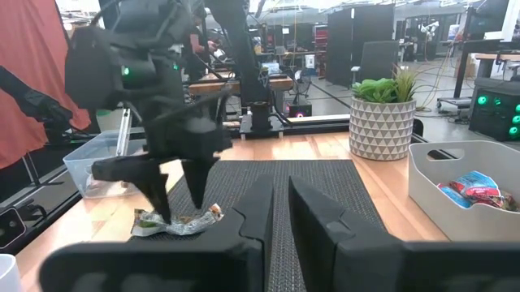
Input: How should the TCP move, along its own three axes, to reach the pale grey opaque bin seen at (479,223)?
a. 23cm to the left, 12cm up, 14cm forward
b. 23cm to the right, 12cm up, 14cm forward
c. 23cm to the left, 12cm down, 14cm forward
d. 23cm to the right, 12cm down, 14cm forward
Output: d
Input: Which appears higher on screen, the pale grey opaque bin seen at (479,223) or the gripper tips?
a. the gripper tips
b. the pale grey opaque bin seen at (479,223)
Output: a
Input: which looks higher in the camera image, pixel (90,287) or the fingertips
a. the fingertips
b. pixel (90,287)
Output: a
